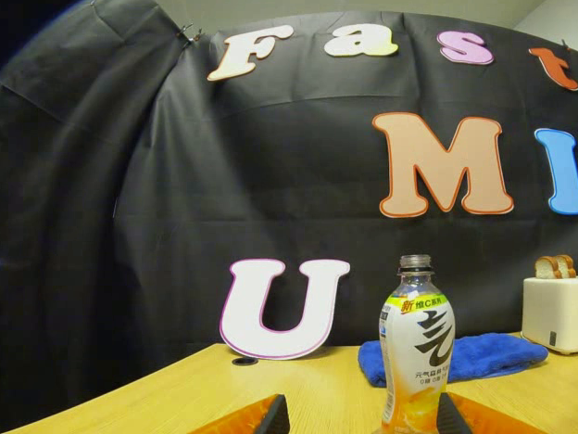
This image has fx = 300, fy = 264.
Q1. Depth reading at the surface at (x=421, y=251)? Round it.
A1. Roughly 24 inches from the viewpoint.

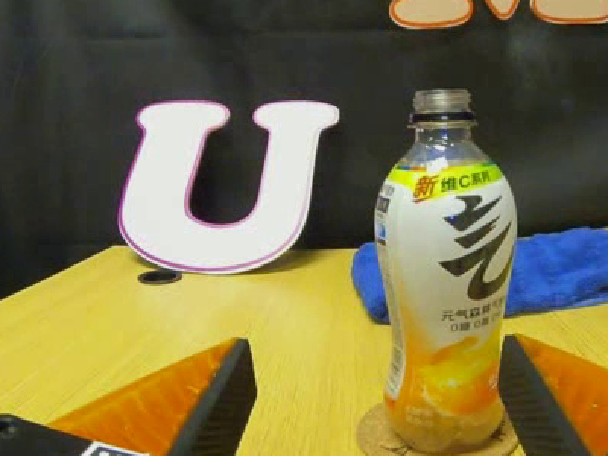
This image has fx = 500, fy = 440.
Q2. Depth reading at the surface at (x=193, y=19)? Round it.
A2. Roughly 24 inches from the viewpoint.

